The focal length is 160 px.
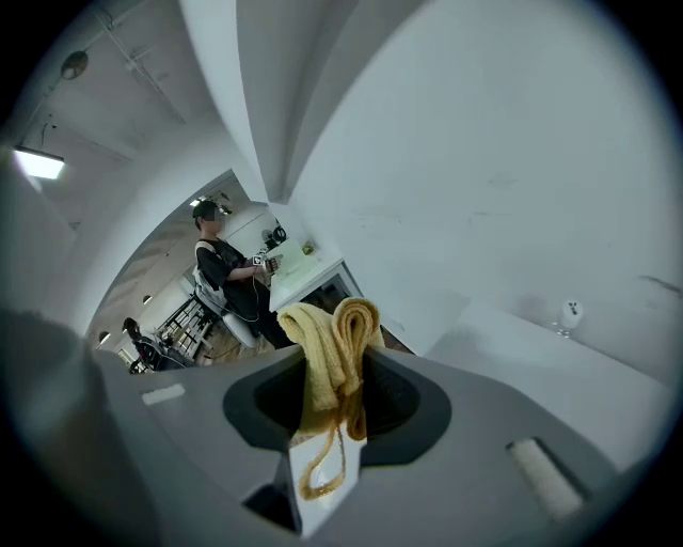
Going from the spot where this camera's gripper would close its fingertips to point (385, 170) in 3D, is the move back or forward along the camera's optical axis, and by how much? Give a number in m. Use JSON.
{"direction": "forward", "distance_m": 0.213}

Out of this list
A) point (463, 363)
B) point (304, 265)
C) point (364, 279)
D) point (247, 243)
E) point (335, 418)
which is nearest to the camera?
point (335, 418)

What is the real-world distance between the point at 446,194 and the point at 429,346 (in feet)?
2.33

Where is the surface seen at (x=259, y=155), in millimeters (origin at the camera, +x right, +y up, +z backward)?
(-380, 536, -613)

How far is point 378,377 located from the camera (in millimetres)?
76

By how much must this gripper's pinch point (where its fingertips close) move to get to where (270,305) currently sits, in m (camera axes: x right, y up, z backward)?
(-0.509, -0.202, -1.002)

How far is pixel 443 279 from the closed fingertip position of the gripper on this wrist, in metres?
0.37

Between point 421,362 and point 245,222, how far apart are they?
18.352 feet

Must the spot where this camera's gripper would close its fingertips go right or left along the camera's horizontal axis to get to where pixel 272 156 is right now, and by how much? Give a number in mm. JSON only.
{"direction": "left", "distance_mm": 348}

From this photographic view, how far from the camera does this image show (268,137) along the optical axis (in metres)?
0.50

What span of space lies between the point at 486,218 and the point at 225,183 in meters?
5.67

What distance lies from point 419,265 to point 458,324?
0.21m

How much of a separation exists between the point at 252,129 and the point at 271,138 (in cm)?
13.6

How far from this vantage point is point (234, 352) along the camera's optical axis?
2.93 meters

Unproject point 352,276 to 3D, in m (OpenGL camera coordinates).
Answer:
(0.086, -0.045, -1.199)

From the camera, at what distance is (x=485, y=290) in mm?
263

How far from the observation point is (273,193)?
1.52m

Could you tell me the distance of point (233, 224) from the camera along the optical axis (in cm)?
443.3

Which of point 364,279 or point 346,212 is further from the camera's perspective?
point 364,279

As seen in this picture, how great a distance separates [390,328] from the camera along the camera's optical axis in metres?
1.15

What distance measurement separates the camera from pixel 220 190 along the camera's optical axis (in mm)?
3832

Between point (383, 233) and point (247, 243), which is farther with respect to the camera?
point (247, 243)

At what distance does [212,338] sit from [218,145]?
4.97 metres

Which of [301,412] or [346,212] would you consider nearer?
[301,412]

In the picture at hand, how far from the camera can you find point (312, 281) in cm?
110.7

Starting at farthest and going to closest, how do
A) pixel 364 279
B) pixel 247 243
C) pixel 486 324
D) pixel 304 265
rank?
pixel 247 243, pixel 304 265, pixel 364 279, pixel 486 324

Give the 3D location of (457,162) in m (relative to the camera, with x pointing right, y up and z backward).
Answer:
(0.173, 0.160, -0.183)
